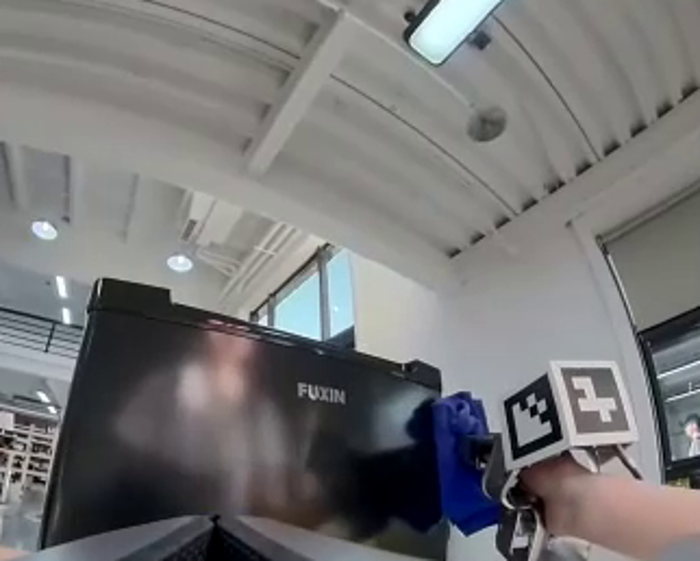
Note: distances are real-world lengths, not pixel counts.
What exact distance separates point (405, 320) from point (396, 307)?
0.201m

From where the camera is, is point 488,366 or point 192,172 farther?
point 488,366

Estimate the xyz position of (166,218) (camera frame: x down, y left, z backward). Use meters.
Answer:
(-1.186, 2.988, -5.051)

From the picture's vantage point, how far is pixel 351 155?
2.227m

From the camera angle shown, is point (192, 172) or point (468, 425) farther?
point (192, 172)

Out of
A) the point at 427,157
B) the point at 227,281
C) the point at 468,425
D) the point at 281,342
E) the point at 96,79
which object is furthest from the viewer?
the point at 227,281

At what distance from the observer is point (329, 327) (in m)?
4.962

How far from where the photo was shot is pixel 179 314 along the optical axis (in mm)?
243

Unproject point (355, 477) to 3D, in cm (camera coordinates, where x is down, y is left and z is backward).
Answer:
(17.7, -1.6, -27.8)

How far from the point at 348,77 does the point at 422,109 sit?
1.557 ft

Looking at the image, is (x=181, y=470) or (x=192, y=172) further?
(x=192, y=172)

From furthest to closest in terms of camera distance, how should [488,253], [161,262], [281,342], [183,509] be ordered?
[161,262] → [488,253] → [281,342] → [183,509]

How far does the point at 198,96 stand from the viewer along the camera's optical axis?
1.670m

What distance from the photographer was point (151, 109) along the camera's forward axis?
1.638 meters

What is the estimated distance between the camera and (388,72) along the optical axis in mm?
1794

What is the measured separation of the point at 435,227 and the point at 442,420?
263.8 centimetres

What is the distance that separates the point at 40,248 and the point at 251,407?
6.354 metres

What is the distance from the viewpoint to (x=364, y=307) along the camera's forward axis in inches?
154.54

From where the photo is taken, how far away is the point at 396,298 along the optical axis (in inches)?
141.19

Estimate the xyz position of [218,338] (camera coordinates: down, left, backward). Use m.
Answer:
(0.046, 0.106, -0.255)

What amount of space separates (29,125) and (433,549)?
2.289 meters

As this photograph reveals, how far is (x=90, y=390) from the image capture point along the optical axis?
0.554 ft

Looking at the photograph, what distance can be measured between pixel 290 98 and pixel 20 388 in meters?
5.865
